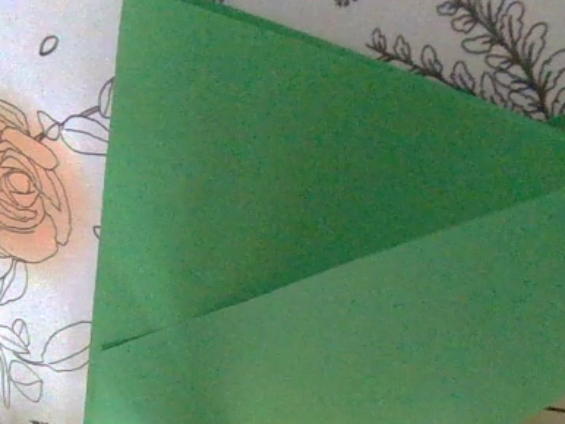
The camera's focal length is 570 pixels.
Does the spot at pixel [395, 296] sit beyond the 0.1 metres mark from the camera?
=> nope
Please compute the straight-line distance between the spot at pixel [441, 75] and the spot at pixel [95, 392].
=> approx. 0.084 metres
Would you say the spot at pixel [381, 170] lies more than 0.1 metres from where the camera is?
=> nope
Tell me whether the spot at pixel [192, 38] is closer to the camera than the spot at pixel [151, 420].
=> yep
